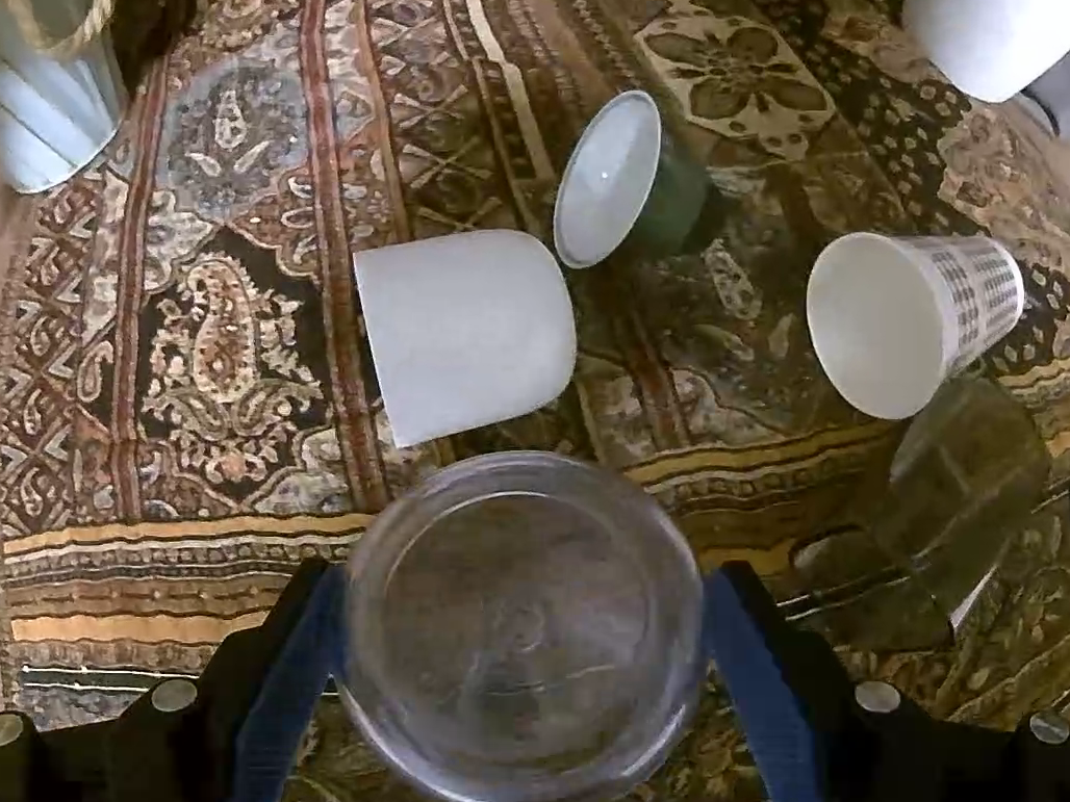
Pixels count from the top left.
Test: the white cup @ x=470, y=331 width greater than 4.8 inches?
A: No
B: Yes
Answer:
A
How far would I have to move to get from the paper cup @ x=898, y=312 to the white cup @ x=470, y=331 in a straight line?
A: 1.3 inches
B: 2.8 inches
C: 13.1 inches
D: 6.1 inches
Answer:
D
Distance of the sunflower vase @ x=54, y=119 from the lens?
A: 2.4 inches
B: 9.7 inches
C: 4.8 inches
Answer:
B
